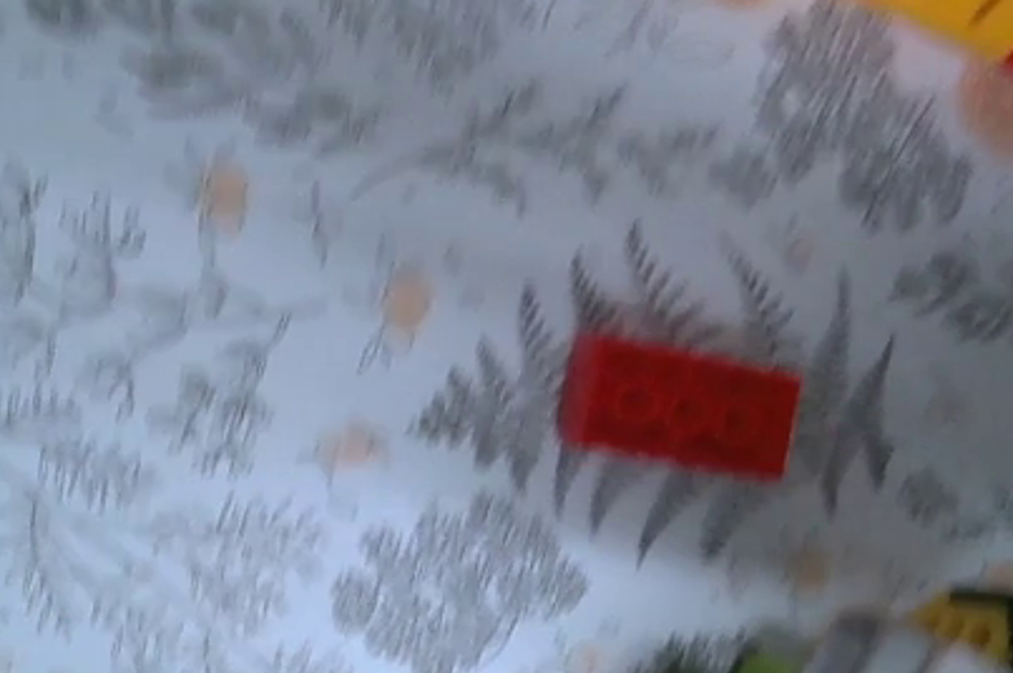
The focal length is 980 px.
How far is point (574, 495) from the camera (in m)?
0.294
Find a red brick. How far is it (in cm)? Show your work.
Location: (677, 405)
Edges: (563, 384), (792, 430)
Size in pixels = sqrt((792 - 563)^2 + (430 - 384)^2) = 234 px
Real size ≈ 6.8 cm
Distance = focal length * real size / size in pixels = 980 * 6.8 / 234 = 28.5 cm
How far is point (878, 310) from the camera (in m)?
0.311
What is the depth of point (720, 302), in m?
0.299
